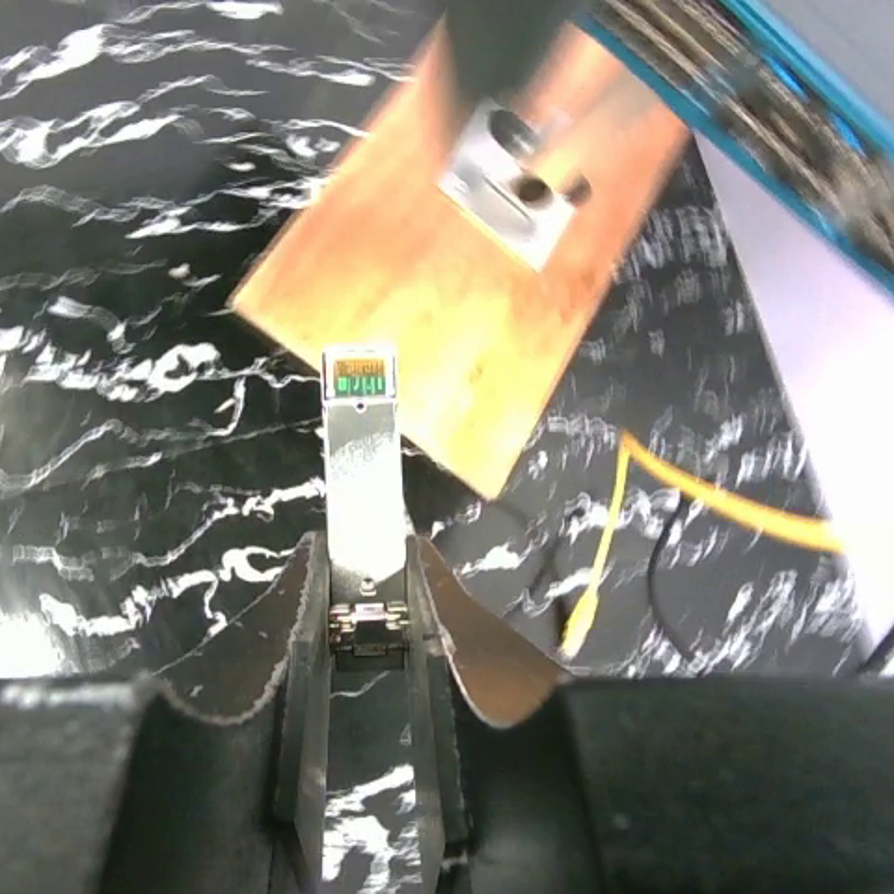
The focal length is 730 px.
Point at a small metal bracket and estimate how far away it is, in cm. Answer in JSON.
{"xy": [488, 181], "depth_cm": 55.3}
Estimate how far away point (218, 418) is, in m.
0.456
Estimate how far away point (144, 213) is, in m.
0.461
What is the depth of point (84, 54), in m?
0.463
